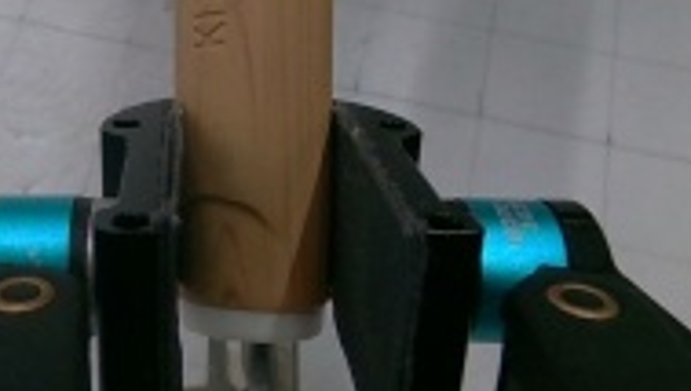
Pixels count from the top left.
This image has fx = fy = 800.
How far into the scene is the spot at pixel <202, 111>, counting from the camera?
Around 8.6 cm
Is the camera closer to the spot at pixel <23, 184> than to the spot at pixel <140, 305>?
No
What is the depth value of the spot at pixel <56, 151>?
Around 14.9 cm
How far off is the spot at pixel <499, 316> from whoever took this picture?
Around 7.7 cm
